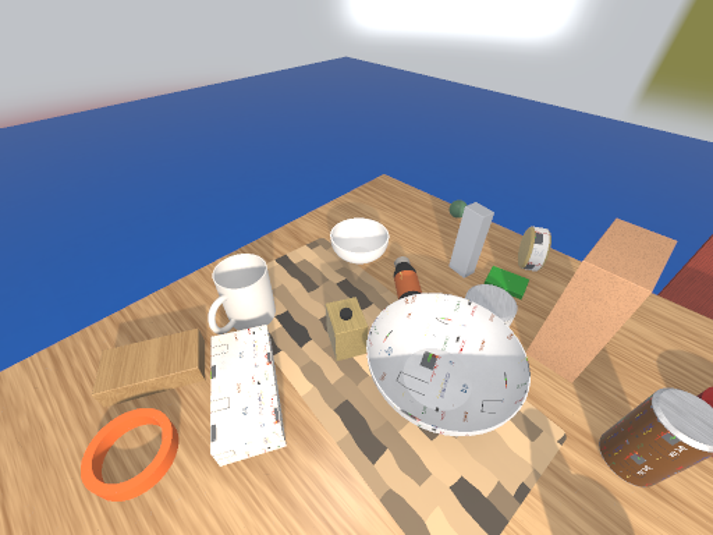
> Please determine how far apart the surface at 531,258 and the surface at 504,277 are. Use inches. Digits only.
2.3
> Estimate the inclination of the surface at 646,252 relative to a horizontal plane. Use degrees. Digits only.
0
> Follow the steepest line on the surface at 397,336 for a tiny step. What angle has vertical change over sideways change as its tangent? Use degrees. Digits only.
42
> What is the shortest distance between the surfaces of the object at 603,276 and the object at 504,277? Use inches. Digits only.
2.2
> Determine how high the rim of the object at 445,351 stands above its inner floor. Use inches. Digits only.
2.7
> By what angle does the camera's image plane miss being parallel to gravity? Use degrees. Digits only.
43
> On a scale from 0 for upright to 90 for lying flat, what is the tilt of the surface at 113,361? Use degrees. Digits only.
90
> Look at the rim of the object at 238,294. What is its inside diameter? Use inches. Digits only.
3.1
